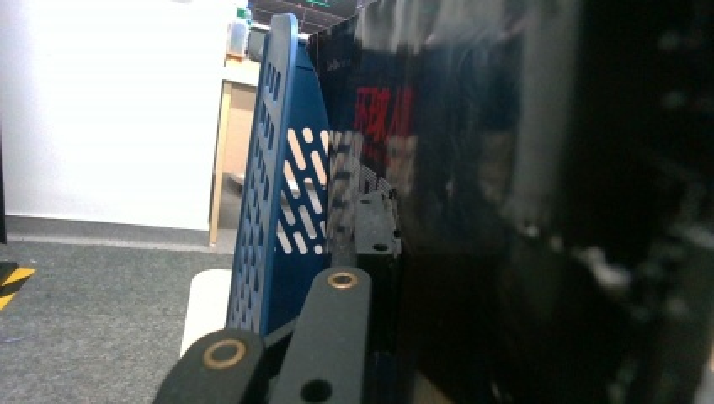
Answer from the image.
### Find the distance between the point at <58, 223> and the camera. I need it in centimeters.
Roughly 132.0 centimeters

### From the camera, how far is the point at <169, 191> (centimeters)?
Roughly 139.5 centimeters

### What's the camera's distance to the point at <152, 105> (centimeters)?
Roughly 125.4 centimeters

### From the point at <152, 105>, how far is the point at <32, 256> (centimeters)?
Roughly 65.0 centimeters

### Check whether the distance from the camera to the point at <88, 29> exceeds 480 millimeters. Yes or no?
Yes

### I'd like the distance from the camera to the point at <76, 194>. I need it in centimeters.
Roughly 130.8 centimeters

